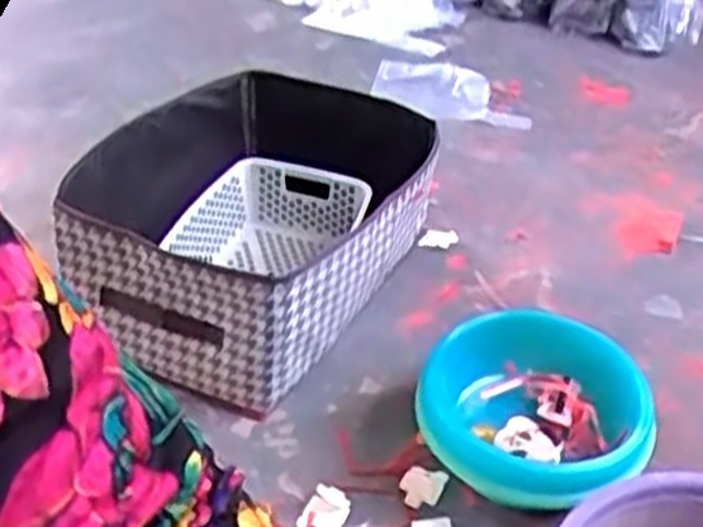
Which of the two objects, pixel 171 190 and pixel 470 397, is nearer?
pixel 470 397

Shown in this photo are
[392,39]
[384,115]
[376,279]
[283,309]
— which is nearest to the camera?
[283,309]

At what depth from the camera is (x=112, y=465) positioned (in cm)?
29.6

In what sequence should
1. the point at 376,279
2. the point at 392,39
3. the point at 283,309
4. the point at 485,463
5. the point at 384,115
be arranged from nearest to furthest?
the point at 485,463 → the point at 283,309 → the point at 376,279 → the point at 384,115 → the point at 392,39

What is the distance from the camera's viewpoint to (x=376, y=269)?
1.20 meters

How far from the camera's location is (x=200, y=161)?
1364mm

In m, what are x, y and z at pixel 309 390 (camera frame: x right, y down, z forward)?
(-0.049, 0.151, 1.159)

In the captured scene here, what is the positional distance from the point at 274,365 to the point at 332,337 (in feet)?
0.43

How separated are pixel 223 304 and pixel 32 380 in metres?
0.80

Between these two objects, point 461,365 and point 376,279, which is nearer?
point 461,365

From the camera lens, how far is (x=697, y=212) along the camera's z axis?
1.55m

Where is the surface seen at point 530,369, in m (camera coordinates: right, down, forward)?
(0.203, 0.120, 1.102)

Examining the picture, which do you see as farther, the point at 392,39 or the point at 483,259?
the point at 392,39

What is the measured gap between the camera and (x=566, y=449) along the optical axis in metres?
1.03

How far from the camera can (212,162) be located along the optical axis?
4.509 ft

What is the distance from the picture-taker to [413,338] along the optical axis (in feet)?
4.07

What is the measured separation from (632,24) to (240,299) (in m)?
1.76

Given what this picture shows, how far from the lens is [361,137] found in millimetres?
1371

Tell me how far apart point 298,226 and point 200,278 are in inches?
15.38

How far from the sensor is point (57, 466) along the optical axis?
11.05 inches

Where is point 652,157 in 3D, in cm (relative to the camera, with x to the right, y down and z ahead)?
(55.2, -19.4, 176.6)

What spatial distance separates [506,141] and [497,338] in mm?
723

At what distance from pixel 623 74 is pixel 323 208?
111.0 centimetres
